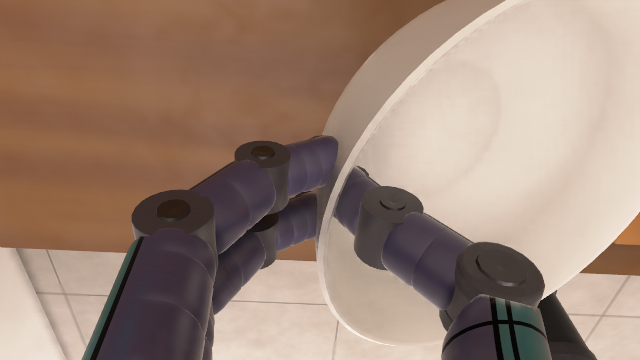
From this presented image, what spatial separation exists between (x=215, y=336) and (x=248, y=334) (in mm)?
132

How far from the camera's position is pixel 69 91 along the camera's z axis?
0.759ft

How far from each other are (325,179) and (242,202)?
0.02 metres

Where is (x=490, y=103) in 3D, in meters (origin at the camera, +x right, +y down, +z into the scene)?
(0.056, -0.025, 0.135)

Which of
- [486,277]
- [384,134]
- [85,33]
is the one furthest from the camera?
[85,33]

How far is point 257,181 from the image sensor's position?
2.81 inches

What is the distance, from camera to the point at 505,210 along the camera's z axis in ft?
0.50

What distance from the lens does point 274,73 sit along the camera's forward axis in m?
0.23

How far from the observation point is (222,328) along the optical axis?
1599mm

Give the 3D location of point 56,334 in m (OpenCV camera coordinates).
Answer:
(-1.033, 0.606, 1.616)

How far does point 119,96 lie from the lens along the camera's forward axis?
9.18 inches

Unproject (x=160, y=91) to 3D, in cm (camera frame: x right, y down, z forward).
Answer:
(-9.0, -5.0, 23.2)

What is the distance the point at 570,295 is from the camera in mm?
1502

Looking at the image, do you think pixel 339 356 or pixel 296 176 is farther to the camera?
pixel 339 356

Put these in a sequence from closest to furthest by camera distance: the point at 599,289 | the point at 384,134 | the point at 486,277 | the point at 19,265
1. the point at 486,277
2. the point at 384,134
3. the point at 19,265
4. the point at 599,289

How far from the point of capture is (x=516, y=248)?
14.9 centimetres

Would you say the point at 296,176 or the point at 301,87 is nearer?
the point at 296,176

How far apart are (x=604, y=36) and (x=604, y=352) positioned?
2.06 m

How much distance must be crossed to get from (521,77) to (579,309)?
176.1 centimetres

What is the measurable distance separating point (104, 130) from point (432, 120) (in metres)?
0.20

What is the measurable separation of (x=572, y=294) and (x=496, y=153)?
165.6cm

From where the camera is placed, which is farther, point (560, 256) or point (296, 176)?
point (560, 256)

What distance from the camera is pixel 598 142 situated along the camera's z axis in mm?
133
